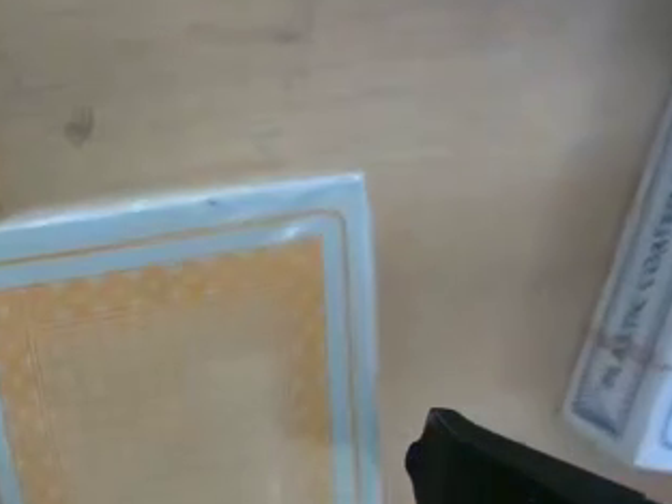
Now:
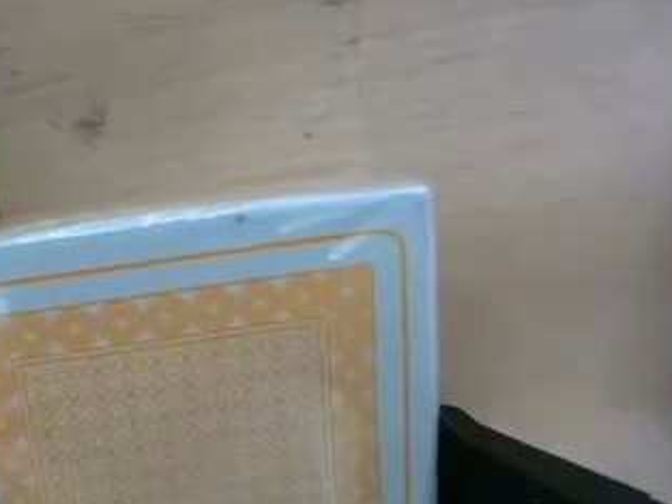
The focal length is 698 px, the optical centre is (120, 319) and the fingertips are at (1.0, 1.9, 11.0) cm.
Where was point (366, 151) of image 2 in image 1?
[307, 157]
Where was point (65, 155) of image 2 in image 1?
[57, 152]
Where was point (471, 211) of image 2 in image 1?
[390, 213]
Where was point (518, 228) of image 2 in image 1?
[429, 230]
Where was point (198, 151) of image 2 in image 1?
[170, 152]
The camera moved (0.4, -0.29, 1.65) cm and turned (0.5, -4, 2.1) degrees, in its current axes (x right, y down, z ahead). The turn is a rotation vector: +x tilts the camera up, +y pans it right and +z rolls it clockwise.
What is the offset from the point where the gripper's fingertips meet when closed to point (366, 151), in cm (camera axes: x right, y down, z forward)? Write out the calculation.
Same point in image 1: (307, 157)
Lens distortion: small, but there's too little parallax to triangulate reliably
Estimated depth ≈ 9.2 cm
Right of the camera = (x − centre x) × depth / focal length = (366 − 120) × 9.2 / 698 = 3.2 cm
Down from the camera = (y − centre y) × depth / focal length = (151 − 319) × 9.2 / 698 = -2.2 cm
Offset = (right, down, depth) − fingertips = (3.2, -2.2, 9.2) − (1.0, 1.9, 11.0) = (2.2, -4.1, -1.8) cm
Between the fingers? no
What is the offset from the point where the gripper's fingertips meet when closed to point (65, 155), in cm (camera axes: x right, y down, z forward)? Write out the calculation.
Same point in image 1: (57, 152)
Lens distortion: small
Without the rotation = (57, 152) rotated by (-0.5, 4, -2.1) degrees = (100, 161)
Disparity in x = 100 − 65 = 35 px
Pixels from centre = 100 − 120 = -20 px
Depth = (focal length × move right − pixels from centre × move ahead) / disparity = (698 × 0.4 − (-20) × 1.65) / 35 = (279.2 − (-33)) / 35 = 312.2 / 35 = 8.9 cm
Right of the camera = (x − centre x) × depth / focal length = (65 − 120) × 8.9 / 698 = -0.7 cm
Down from the camera = (y − centre y) × depth / focal length = (155 − 319) × 8.9 / 698 = -2.1 cm
Offset = (right, down, depth) − fingertips = (-0.7, -2.1, 8.9) − (1.0, 1.9, 11.0) = (-1.7, -4.0, -2.1) cm
Between the fingers? no
